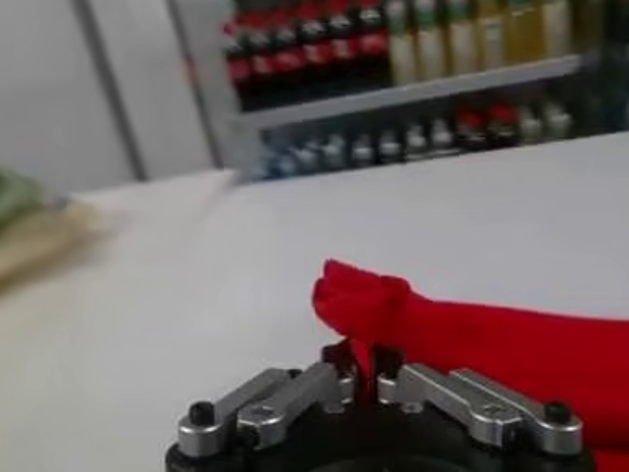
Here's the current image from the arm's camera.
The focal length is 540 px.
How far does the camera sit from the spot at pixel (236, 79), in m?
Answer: Around 1.413m.
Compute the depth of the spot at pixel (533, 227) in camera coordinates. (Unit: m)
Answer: About 0.428m.
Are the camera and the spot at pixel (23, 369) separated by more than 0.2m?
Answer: yes
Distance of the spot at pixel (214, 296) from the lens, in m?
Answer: Around 0.444m.
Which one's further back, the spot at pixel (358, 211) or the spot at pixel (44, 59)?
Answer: Looks like the spot at pixel (44, 59).
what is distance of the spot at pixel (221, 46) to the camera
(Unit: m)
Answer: 1.390m from the camera.
